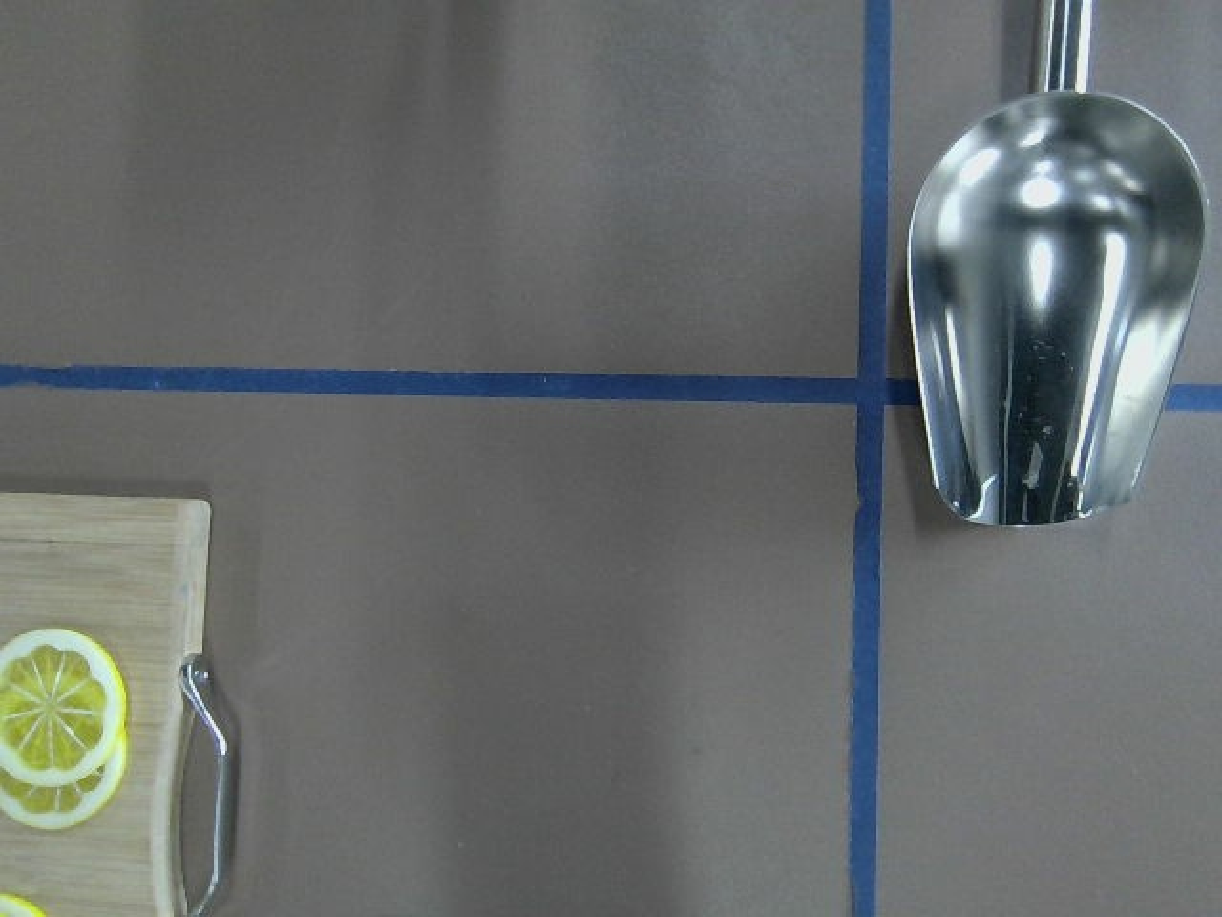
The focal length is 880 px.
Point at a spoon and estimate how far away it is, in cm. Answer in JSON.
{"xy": [1058, 228], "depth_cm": 30.2}
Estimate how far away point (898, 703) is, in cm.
33.1
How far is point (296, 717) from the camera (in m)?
0.350
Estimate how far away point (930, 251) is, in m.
0.312
